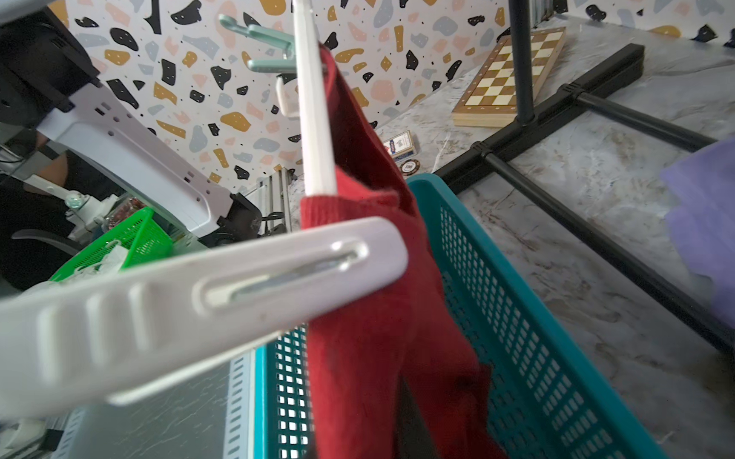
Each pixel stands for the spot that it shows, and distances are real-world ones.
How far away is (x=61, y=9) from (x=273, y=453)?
2.408 feet

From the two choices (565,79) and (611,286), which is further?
(565,79)

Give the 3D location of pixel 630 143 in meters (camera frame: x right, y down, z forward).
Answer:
(0.350, -0.107, 0.374)

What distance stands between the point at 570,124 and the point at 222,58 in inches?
25.86

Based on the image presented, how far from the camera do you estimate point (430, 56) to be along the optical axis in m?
0.686

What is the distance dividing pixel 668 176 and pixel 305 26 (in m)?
0.419

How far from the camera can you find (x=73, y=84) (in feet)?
0.948

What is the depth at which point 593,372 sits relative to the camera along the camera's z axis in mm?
183

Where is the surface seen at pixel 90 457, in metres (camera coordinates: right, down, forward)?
(-0.439, 0.337, 0.466)

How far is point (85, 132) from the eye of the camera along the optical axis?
0.299 metres

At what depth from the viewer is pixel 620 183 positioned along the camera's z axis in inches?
13.82

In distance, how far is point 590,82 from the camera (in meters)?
0.414

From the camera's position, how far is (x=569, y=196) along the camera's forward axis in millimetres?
370

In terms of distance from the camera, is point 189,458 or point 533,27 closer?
point 189,458

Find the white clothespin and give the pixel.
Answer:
(166,305)

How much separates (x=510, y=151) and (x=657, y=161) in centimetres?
16.7

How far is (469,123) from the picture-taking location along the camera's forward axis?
1.727 feet

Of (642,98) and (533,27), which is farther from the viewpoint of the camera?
(533,27)
